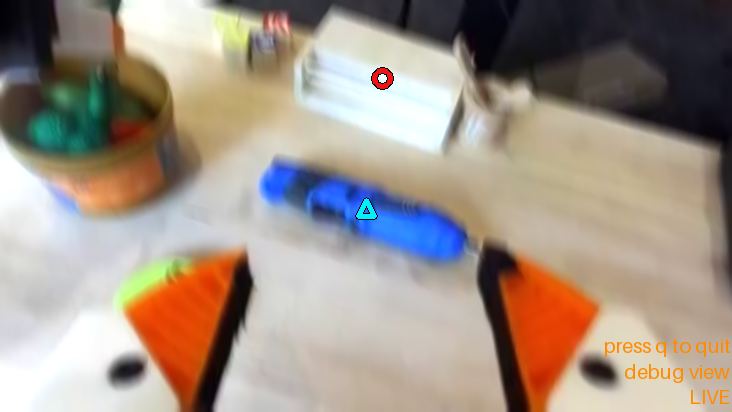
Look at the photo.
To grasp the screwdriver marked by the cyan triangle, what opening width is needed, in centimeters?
4.8 cm
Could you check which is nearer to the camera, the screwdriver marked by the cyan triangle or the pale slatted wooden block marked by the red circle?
It's the screwdriver.
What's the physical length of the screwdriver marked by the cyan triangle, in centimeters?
20.8 cm end to end.
